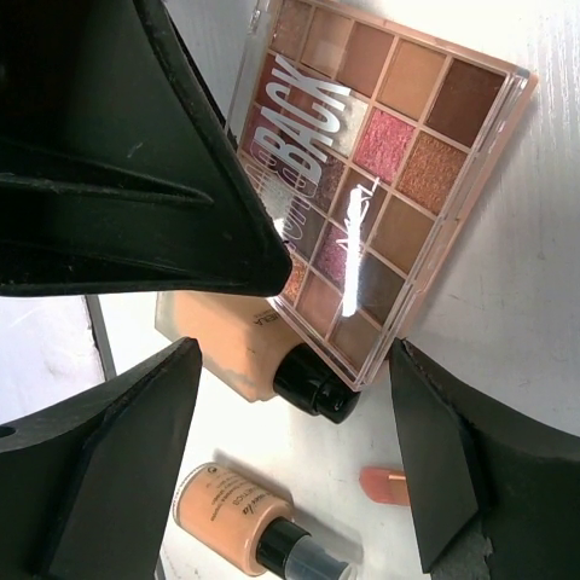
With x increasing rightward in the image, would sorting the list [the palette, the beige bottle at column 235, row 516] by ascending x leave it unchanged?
No
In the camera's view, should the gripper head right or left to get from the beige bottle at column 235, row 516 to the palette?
Right
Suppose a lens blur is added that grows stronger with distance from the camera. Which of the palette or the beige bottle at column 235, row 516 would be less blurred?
The palette
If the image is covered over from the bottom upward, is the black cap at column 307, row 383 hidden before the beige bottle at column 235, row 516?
No
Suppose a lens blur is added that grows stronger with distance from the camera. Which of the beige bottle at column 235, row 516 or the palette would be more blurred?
The beige bottle
